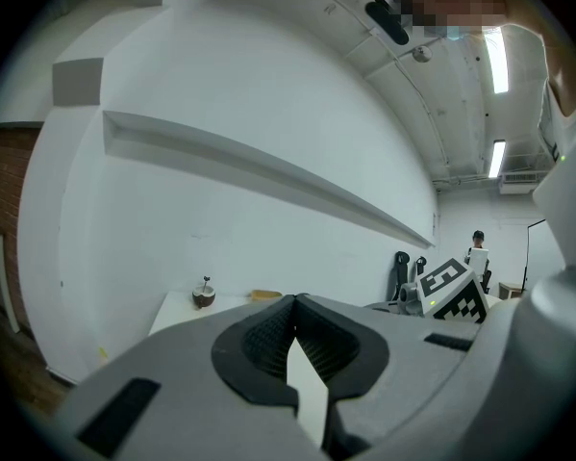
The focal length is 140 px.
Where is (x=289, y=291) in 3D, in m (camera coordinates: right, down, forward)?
(0.011, 0.396, 0.913)

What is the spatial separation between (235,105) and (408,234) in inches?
103.99

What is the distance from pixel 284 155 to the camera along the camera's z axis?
68.5 cm

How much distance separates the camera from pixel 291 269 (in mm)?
909

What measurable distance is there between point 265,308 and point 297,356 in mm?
594

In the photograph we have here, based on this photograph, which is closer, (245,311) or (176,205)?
(245,311)

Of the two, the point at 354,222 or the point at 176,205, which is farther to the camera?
the point at 354,222

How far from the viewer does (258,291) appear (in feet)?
2.58

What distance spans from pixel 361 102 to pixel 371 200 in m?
1.04

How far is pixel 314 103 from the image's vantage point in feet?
2.54

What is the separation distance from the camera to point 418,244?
225.5 cm

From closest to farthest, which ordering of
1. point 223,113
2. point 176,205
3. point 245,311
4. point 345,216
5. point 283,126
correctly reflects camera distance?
point 245,311 < point 223,113 < point 176,205 < point 283,126 < point 345,216

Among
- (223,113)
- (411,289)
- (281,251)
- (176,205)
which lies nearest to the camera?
(411,289)

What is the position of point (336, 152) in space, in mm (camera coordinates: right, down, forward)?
(321, -523, 870)

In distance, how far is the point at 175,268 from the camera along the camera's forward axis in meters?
0.61

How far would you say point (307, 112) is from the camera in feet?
2.45

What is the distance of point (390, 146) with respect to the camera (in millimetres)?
1343

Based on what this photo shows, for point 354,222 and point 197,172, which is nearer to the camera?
point 197,172

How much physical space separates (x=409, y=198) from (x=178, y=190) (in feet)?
7.95

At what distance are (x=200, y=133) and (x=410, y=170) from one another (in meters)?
2.55

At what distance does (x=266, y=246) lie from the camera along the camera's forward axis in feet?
2.70

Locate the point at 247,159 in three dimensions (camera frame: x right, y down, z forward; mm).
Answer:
(-221, -384, 722)

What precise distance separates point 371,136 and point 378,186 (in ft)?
1.67
